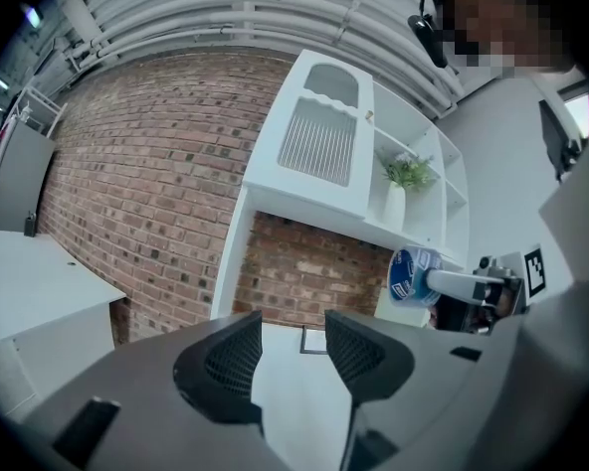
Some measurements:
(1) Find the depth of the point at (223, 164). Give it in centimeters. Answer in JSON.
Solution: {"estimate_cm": 60.5}
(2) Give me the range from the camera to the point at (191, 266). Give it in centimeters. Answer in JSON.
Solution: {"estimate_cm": 56.5}
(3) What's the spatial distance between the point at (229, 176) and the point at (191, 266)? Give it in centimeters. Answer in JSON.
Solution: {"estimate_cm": 43.0}
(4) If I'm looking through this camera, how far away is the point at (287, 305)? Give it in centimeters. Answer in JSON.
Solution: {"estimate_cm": 63.3}
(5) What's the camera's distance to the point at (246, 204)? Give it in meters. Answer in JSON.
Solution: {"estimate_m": 0.349}
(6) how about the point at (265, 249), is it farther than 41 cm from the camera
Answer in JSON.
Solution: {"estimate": true}
